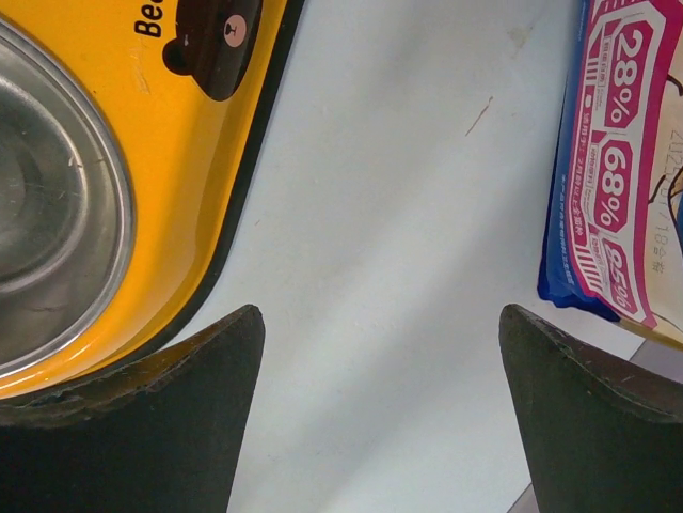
Suppose you drive the end effector forward by 3 inches. Would you still come up short of the steel bowl @ (29, 216)?
no
Say whether the arm needs to shift left or right to align with the steel bowl @ (29, 216).
It's left for the steel bowl @ (29, 216).
